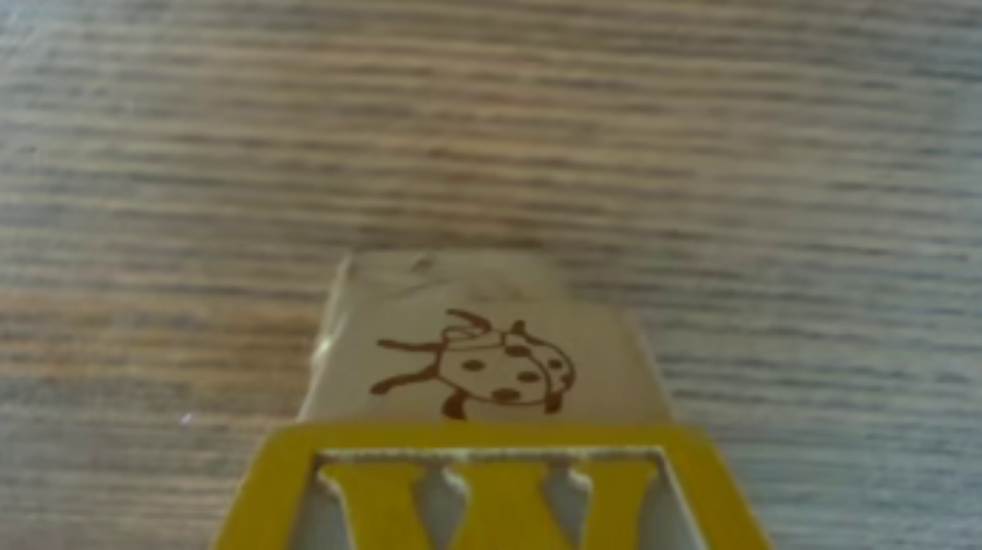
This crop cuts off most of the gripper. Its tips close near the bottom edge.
Work out how far the ladybug drawing is from the camera's viewpoint. Answer in cm. 8.6
I need to point straight at the ladybug drawing. How much left/right, how much up/down? Answer in cm. right by 0.1; up by 2.2
